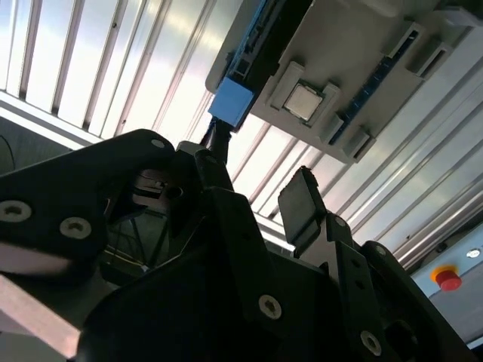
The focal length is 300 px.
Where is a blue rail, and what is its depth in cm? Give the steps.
Location: (230, 103)
Opposite edges: (220, 119), (241, 85)
Size in the image = sqrt((241 - 220)^2 + (119 - 85)^2) = 40 px
Real size: about 2.6 cm
Depth = focal length * real size / size in the image = 300 * 2.6 / 40 = 19.5 cm
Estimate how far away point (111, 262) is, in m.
1.599
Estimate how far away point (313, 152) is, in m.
0.385
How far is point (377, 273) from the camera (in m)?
0.108
